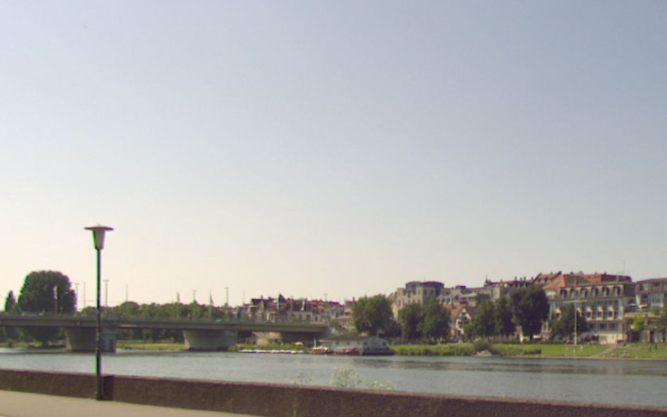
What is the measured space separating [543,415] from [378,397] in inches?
127

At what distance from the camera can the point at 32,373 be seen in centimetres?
2379

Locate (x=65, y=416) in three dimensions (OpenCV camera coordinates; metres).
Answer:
(-5.23, 4.01, 17.40)

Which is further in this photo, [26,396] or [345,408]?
[26,396]

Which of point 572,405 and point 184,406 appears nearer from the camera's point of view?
point 572,405

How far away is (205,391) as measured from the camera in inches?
675

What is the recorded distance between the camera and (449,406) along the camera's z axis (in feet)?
40.2

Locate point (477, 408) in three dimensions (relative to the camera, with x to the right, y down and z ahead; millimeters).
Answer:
(2036, 2748, 11799)

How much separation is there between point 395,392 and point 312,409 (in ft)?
5.80

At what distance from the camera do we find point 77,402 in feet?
69.8

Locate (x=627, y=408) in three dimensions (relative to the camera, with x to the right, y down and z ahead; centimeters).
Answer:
(363, 238, 1001)

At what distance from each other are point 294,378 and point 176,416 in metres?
2.37

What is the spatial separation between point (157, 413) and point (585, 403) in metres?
10.0

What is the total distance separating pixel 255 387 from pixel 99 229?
670cm

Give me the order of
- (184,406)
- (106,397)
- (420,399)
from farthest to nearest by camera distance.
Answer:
(106,397)
(184,406)
(420,399)

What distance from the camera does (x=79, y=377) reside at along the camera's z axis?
70.8ft

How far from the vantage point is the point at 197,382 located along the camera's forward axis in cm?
1808

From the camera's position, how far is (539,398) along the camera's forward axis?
42.2 ft

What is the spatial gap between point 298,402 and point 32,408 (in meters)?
7.60

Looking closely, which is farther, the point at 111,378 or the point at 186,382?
the point at 111,378

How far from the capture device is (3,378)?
2487 cm

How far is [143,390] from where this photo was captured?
19.0m

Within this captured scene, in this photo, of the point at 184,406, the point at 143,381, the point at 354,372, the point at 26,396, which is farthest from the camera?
the point at 26,396
